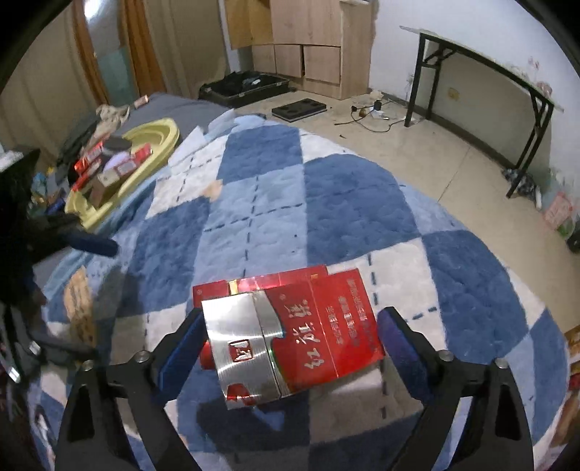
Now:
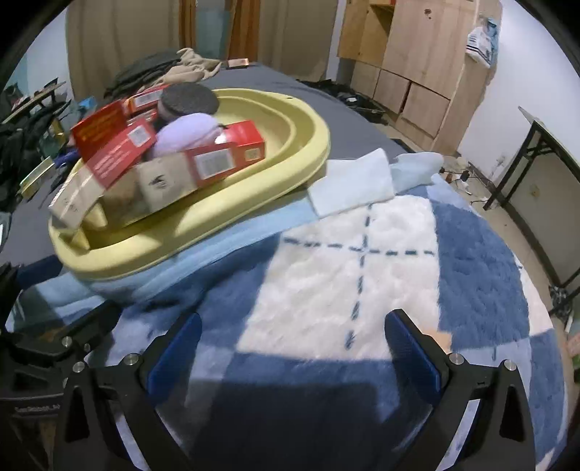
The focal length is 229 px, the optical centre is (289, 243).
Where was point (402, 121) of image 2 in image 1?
[308, 82]
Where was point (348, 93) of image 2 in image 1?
[252, 77]
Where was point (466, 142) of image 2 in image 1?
[374, 76]
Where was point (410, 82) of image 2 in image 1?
[302, 46]
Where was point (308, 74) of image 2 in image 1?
[213, 75]
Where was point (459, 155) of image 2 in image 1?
[371, 90]
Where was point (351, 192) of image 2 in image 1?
[185, 152]
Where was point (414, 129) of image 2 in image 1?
[320, 84]
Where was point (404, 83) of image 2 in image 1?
[297, 48]
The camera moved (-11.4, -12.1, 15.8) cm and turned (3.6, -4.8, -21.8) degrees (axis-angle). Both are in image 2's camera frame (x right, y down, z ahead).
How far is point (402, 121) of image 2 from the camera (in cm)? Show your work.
In image 1: (308, 82)
Lens distortion: too large to triangulate
Estimated depth ≈ 131.4 cm
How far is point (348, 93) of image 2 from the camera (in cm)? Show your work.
In image 1: (252, 77)
Lens distortion: too large to triangulate
Estimated depth ≈ 139.8 cm
